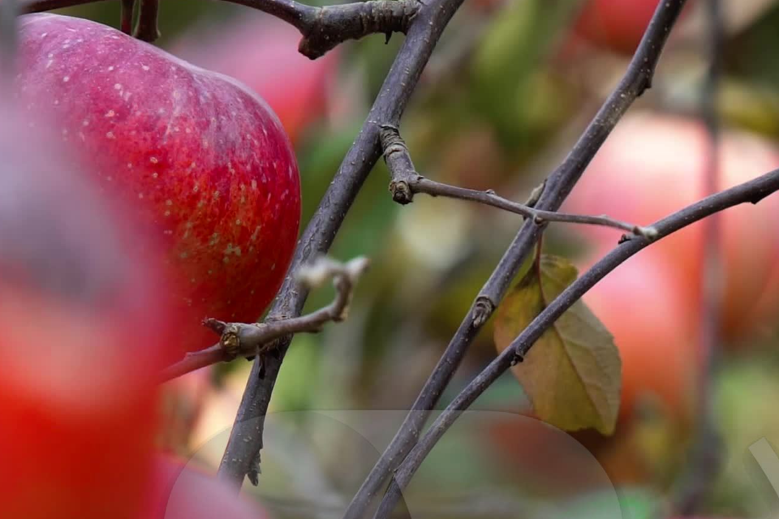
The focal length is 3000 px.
Range to the apple skin with white spots near (174,158)?
[A] 0.84 m [B] 0.58 m
[B]
Jaw opening for the yellow leaf near (562,352)? A rough figure will do.
0.02 m
what depth is the yellow leaf near (562,352) at
[A] 0.94 m [B] 0.65 m
[B]
How distant is the apple skin with white spots near (174,158) from the yellow leaf near (562,352)?
[A] 0.17 m [B] 0.44 m [C] 0.27 m [D] 0.11 m
[D]
